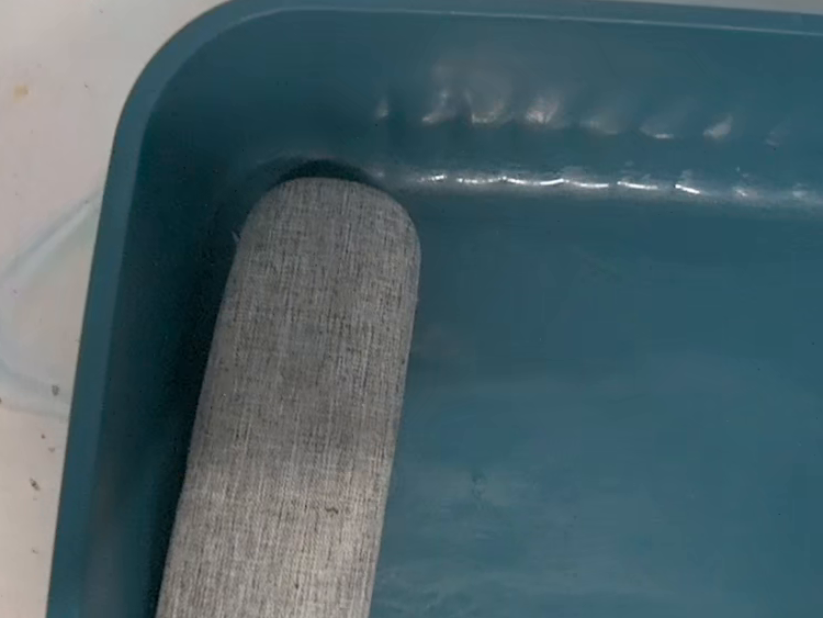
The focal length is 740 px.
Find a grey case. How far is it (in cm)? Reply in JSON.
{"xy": [270, 561], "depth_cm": 19.9}
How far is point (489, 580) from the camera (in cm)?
23.7
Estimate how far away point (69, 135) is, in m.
0.271
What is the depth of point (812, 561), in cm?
24.2
